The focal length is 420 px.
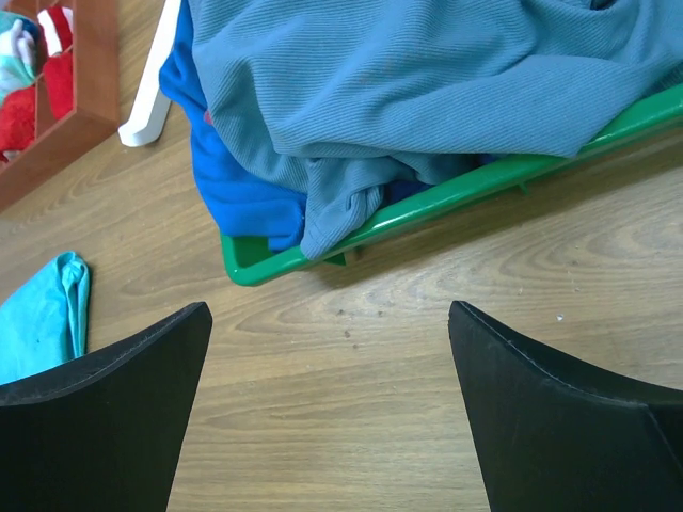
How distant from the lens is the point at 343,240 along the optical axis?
0.749ft

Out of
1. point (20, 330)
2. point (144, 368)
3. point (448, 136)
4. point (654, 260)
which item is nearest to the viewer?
point (144, 368)

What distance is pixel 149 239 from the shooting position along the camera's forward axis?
1.405 feet

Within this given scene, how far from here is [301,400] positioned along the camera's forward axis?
310 millimetres

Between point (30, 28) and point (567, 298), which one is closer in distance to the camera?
point (567, 298)

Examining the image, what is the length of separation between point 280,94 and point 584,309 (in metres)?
0.192

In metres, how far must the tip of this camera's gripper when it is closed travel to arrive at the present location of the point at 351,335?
0.150

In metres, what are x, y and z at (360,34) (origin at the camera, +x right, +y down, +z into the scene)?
(0.007, -0.106, 0.197)

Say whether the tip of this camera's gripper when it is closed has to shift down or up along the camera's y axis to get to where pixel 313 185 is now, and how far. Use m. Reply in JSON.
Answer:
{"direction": "up", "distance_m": 0.060}

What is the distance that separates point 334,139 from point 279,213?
0.271 ft

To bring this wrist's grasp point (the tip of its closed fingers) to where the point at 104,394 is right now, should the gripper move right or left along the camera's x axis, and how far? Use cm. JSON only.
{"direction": "left", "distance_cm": 4.3}

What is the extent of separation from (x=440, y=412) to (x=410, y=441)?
0.028m

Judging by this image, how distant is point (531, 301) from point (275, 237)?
0.160m

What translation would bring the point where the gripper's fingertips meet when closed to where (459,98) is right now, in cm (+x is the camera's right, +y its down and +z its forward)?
(5.6, -8.8, 3.1)

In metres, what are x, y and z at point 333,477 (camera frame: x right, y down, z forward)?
(-0.008, 0.152, 0.289)

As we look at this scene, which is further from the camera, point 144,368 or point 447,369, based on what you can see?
point 447,369

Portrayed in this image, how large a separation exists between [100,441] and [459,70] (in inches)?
7.72

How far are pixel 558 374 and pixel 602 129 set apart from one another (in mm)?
134

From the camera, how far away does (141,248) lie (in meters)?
0.434

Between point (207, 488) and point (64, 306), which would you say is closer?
point (207, 488)

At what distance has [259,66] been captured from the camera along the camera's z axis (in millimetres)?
195

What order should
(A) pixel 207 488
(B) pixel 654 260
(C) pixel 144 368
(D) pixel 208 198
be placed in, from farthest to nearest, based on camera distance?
(A) pixel 207 488 → (D) pixel 208 198 → (B) pixel 654 260 → (C) pixel 144 368

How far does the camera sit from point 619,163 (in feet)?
0.726

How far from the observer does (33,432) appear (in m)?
0.066

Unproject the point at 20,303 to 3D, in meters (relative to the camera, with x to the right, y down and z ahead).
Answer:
(-0.396, 0.055, 0.506)

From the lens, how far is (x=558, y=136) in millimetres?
169

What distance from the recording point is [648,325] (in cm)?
20.7
